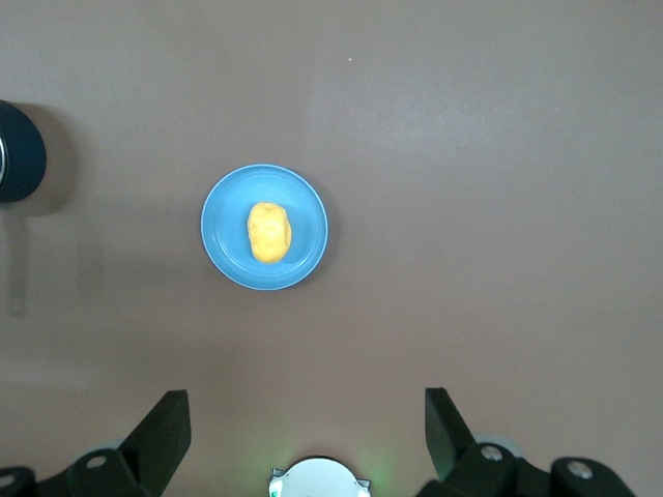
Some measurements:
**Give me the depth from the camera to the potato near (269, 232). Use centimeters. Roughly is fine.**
About 59 cm

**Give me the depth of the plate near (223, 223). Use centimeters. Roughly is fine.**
About 64 cm

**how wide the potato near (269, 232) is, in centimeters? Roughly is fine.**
About 7 cm

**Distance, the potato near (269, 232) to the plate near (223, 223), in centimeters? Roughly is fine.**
About 10 cm

